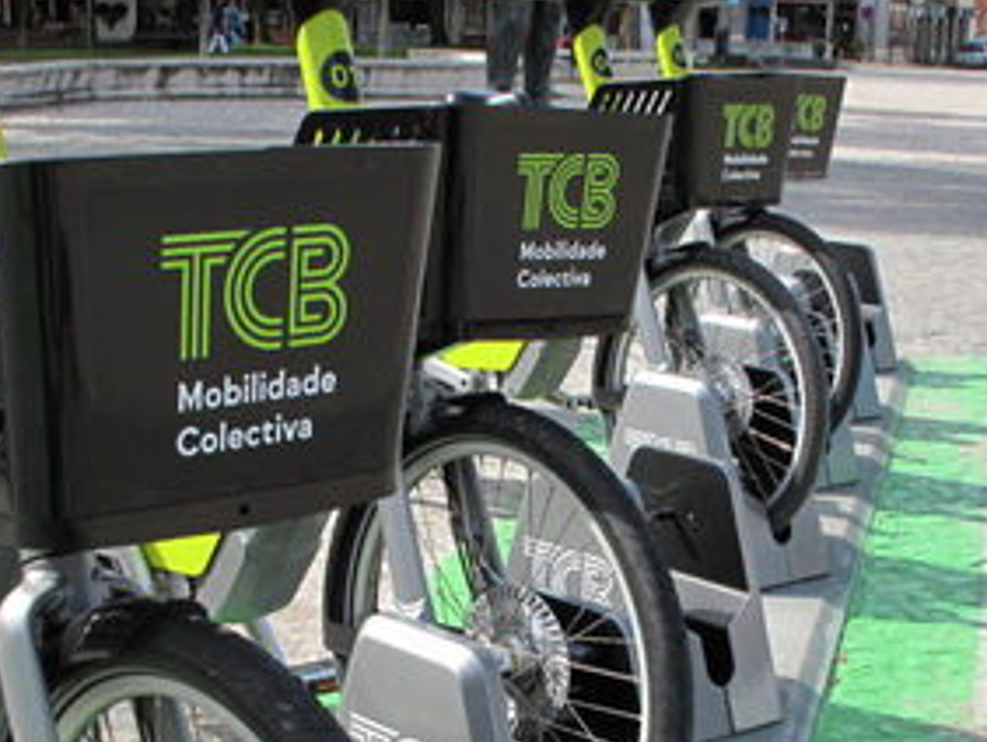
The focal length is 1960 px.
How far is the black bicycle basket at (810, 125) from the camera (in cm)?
584.4
